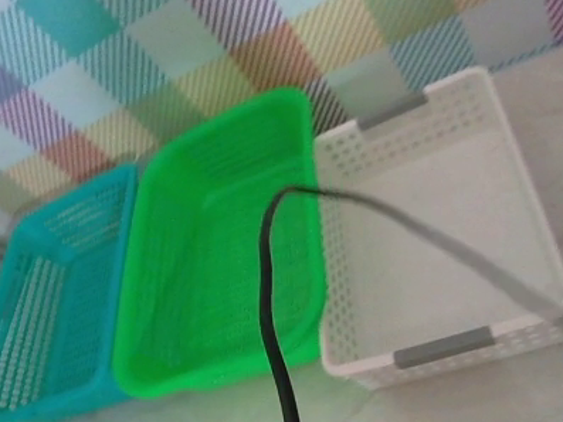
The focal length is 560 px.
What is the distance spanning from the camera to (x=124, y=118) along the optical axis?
0.793 metres

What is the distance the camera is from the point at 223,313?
683 millimetres

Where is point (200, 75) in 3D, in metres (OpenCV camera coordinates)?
(-0.103, -0.172, 0.732)

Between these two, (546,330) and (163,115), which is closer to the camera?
(546,330)

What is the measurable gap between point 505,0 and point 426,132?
170 mm

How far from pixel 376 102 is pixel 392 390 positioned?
39.4 centimetres

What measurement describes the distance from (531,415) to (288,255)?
328mm

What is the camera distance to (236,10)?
2.168ft

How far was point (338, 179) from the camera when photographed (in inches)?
26.71

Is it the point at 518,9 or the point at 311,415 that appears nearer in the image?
the point at 311,415

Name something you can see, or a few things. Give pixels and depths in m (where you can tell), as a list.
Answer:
- single black cable [267, 303]
- white basket [464, 204]: 0.589 m

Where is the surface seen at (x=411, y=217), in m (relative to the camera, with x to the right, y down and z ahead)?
(0.144, 0.008, 0.616)

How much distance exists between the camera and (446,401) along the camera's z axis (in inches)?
19.04

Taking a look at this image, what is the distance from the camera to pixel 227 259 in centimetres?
73.2

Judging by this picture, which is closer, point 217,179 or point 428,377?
point 428,377

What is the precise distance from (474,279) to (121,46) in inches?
19.55

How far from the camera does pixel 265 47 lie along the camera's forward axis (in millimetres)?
696

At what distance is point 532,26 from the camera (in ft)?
2.164
